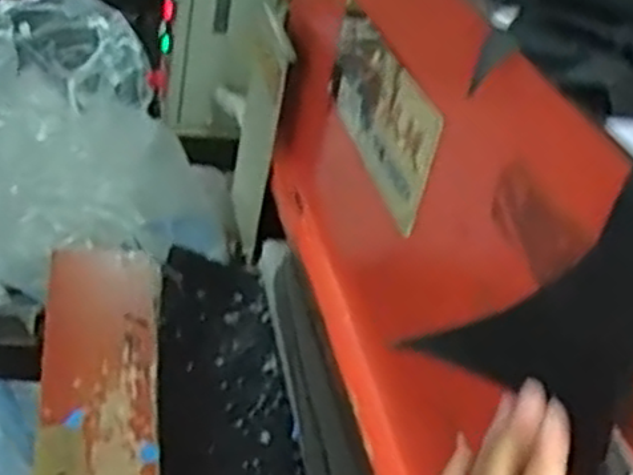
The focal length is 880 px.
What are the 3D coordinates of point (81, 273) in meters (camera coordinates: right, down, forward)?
(-0.246, 0.038, 0.904)

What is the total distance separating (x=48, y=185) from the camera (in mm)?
1047

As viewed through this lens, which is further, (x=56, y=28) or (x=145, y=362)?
(x=56, y=28)

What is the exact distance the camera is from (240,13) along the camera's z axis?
1413 millimetres

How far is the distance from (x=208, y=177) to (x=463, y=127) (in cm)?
47.2

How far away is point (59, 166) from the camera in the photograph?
1064 millimetres

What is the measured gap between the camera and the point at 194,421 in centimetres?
80.1

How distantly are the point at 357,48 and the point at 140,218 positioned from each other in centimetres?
49.4

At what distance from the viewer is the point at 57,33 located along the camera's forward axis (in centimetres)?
153.8

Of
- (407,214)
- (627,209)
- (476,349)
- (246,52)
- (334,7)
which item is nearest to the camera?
(627,209)

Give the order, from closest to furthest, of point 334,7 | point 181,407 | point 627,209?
point 627,209 → point 181,407 → point 334,7

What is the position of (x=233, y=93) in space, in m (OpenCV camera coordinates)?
(-0.133, -0.229, 1.390)

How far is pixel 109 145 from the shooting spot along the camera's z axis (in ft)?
3.73

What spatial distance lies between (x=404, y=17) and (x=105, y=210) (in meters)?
0.56

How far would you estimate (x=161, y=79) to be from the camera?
146.6cm

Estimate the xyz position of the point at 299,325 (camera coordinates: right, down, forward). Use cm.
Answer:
(-1.7, 8.9, 89.4)

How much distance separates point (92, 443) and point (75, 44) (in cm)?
101.2

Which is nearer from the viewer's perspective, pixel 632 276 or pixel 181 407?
pixel 632 276

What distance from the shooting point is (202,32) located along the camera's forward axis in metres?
1.42

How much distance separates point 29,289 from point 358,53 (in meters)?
0.62

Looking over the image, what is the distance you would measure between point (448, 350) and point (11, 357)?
50.3cm

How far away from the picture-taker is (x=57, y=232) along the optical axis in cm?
102.3

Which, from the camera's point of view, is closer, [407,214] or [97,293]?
[407,214]
